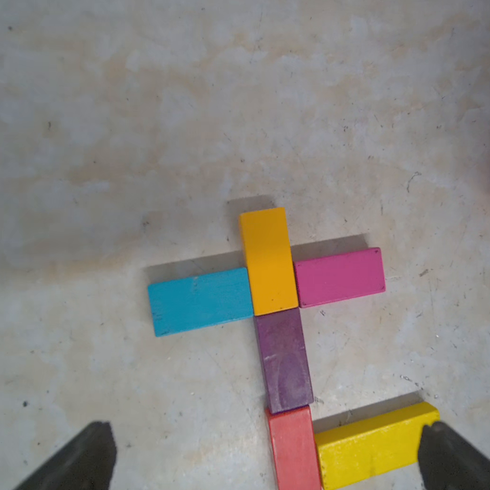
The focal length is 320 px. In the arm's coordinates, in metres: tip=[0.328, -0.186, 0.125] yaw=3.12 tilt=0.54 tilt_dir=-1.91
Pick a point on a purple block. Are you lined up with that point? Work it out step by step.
Purple block: pixel (279, 328)
Where the gripper would land: (223, 339)
Gap right in the picture ≈ 0.034 m
Gap up in the picture ≈ 0.008 m
Picture right, in the arm's axes = (cos(yaw), sin(yaw)) = (cos(3.12), sin(3.12)) = (-1.000, 0.022)
Picture up, in the arm's axes = (-sin(yaw), cos(yaw)) = (-0.022, -1.000)
Move = gap right × picture right + gap up × picture up = 0.034 × (-1.000, 0.022) + 0.008 × (-0.022, -1.000) = (-0.034, -0.007) m
Goal = tip + move = (0.328, -0.186) + (-0.034, -0.007) = (0.294, -0.193) m
Distance to move = √((-0.034)² + (-0.007)²) = 0.035 m
Lined up (within 0.02 m)? 0.035 ≥ 0.02, so no
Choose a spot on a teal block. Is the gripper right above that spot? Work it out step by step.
Teal block: pixel (206, 300)
Where the gripper would land: (223, 339)
Gap right in the picture ≈ -0.011 m
Gap up in the picture ≈ 0.025 m
Picture right, in the arm's axes = (cos(yaw), sin(yaw)) = (cos(3.12), sin(3.12)) = (-1.000, 0.022)
Picture up, in the arm's axes = (-sin(yaw), cos(yaw)) = (-0.022, -1.000)
Move = gap right × picture right + gap up × picture up = -0.011 × (-1.000, 0.022) + 0.025 × (-0.022, -1.000) = (0.010, -0.025) m
Goal = tip + move = (0.328, -0.186) + (0.010, -0.025) = (0.338, -0.211) m
Distance to move = √(0.010² + (-0.025)²) = 0.027 m
Lined up (within 0.02 m)? 0.027 ≥ 0.02, so no
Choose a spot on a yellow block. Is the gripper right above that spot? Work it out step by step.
Yellow block: pixel (371, 446)
Where the gripper would land: (223, 339)
Gap right in the picture ≈ 0.095 m
Gap up in the picture ≈ -0.067 m
Picture right, in the arm's axes = (cos(yaw), sin(yaw)) = (cos(3.12), sin(3.12)) = (-1.000, 0.022)
Picture up, in the arm's axes = (-sin(yaw), cos(yaw)) = (-0.022, -1.000)
Move = gap right × picture right + gap up × picture up = 0.095 × (-1.000, 0.022) + (-0.067) × (-0.022, -1.000) = (-0.094, 0.069) m
Goal = tip + move = (0.328, -0.186) + (-0.094, 0.069) = (0.234, -0.117) m
Distance to move = √((-0.094)² + 0.069²) = 0.117 m
Lined up (within 0.02 m)? 0.117 ≥ 0.02, so no
